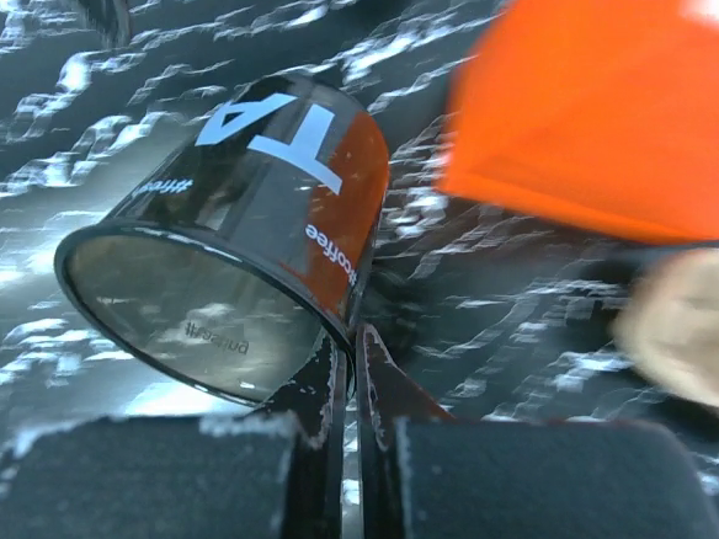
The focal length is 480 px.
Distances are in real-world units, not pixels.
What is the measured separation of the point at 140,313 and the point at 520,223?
328mm

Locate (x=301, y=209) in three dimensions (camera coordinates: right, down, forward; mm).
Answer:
(-14, -15, 120)

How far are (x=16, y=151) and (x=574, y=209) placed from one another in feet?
1.402

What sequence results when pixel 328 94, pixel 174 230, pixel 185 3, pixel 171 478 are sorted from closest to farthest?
pixel 171 478, pixel 174 230, pixel 328 94, pixel 185 3

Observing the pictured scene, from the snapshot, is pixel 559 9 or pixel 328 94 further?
pixel 559 9

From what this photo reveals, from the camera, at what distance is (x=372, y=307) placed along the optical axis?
38.9cm

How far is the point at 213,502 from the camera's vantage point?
3.6 cm

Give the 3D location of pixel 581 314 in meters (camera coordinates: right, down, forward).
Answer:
(0.189, 0.038, 0.409)

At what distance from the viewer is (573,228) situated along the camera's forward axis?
411 millimetres

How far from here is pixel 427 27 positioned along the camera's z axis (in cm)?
40.4

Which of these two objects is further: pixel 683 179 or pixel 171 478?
pixel 683 179

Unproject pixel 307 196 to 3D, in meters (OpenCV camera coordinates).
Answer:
(-0.013, -0.019, 0.123)

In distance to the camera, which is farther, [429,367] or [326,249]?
[429,367]

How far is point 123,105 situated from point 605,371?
450 millimetres

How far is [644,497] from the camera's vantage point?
0.031 meters

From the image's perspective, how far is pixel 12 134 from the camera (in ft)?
1.190

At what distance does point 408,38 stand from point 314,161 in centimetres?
32.0

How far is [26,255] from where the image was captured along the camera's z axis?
0.361 meters

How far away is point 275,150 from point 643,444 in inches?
4.41

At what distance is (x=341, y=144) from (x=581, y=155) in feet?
0.553

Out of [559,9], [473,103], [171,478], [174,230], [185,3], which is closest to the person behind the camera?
[171,478]

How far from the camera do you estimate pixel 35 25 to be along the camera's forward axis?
0.368 m

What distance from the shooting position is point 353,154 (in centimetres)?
14.7
